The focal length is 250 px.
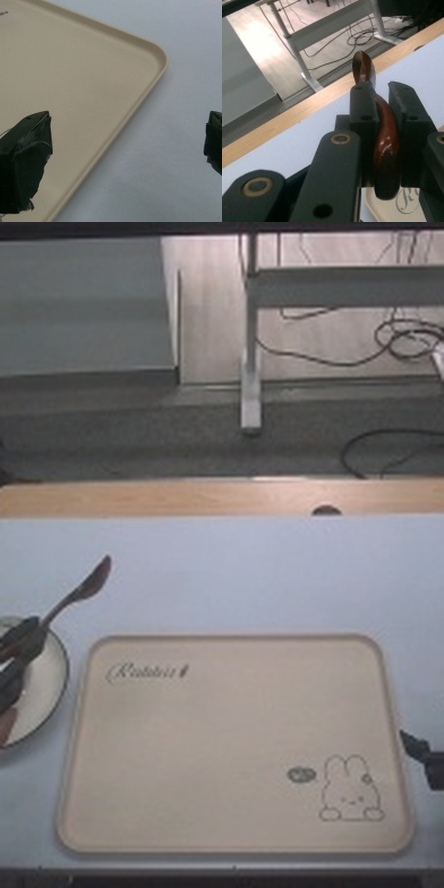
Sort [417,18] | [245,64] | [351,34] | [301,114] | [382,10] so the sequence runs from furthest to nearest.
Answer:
1. [351,34]
2. [382,10]
3. [417,18]
4. [245,64]
5. [301,114]

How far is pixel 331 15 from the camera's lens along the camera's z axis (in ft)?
6.57

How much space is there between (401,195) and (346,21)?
1976 mm

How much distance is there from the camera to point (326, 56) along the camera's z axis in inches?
97.01

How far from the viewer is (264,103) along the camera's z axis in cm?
195.5

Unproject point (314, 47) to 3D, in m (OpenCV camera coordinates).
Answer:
(-0.196, -0.703, 2.740)

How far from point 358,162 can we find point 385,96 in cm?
41.4

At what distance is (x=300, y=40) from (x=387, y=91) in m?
1.64

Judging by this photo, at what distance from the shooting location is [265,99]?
195.1 cm

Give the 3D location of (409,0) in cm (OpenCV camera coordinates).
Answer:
(63.8, -92.3, 197.5)

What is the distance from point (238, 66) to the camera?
1.77 m

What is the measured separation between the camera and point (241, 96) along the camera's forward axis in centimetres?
186.2

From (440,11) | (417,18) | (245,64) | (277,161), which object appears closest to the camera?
(277,161)

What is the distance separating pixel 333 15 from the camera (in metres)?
2.01

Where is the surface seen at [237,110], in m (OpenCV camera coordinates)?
(-0.688, -0.005, 1.889)

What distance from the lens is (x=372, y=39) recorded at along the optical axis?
241.7 centimetres

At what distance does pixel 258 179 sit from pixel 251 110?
1.95 meters

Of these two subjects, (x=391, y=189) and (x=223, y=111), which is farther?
(x=223, y=111)

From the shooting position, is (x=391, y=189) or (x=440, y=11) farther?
(x=440, y=11)

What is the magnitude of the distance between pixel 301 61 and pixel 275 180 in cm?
206.3

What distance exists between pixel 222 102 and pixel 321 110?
4.936 feet

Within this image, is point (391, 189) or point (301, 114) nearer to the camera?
point (391, 189)

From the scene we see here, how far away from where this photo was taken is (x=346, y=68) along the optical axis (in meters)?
2.13
